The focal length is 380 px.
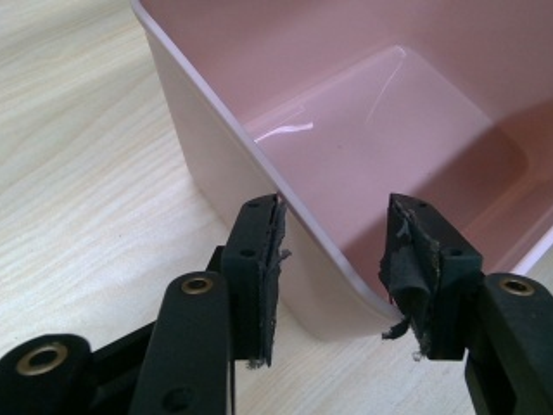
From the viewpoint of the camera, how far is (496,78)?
0.253 metres

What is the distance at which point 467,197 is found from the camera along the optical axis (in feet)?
0.806

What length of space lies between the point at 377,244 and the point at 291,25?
140 millimetres

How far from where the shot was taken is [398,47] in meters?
0.298

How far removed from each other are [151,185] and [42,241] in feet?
0.216

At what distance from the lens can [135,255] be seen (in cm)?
21.8

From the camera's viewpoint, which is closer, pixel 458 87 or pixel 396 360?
pixel 396 360

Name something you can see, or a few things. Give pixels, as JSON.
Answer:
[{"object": "box wall", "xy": [209, 147]}]

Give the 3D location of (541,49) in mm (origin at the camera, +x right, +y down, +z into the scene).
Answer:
(164, -98, 219)

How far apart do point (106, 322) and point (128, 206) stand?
0.219ft

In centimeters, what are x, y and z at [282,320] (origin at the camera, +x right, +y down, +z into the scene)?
(0.4, 6.3, 20.8)

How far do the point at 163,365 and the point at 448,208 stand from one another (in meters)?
0.230

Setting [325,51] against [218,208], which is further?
[325,51]

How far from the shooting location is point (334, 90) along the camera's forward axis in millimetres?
274

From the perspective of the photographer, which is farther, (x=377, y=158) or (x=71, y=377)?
(x=377, y=158)

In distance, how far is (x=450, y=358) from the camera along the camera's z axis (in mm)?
75

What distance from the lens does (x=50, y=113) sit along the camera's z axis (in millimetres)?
253

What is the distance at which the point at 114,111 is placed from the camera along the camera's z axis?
25.7cm
